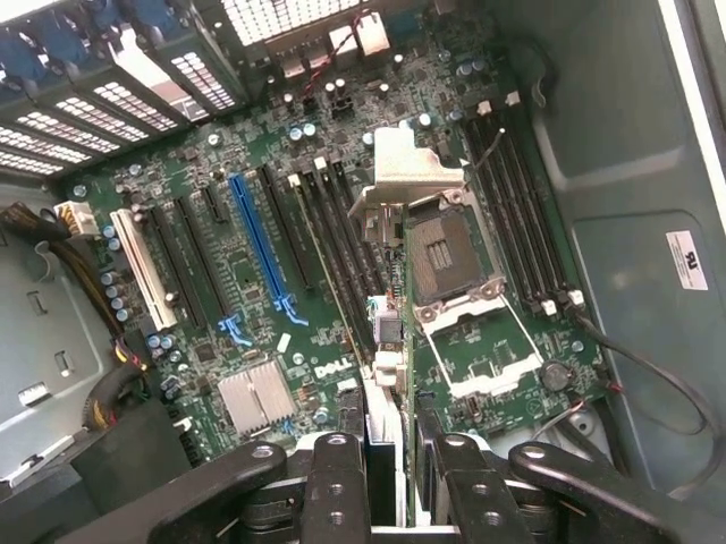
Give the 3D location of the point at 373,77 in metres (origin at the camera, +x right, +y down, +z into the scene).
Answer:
(0.008, -0.139, 0.308)

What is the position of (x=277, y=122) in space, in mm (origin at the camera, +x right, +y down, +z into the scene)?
(-59, -108, 309)

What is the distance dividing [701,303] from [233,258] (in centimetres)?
27.7

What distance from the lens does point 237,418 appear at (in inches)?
12.37

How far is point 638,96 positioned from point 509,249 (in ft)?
0.421

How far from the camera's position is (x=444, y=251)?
318mm

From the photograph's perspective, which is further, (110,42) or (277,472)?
(110,42)

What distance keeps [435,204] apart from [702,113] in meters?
0.166

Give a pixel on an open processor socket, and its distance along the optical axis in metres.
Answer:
(448, 255), 0.318 metres

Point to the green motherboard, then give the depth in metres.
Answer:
(228, 285), 0.317 metres

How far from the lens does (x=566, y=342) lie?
12.92 inches

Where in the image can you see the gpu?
(388, 367)

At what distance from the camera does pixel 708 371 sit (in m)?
0.228

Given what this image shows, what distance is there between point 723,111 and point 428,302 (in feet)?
0.634

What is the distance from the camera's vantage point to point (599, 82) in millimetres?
236

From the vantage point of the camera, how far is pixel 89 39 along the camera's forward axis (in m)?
0.194

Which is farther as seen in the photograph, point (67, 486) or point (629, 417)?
point (629, 417)

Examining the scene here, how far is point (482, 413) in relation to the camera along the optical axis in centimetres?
33.0

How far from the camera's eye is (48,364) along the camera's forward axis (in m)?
0.249
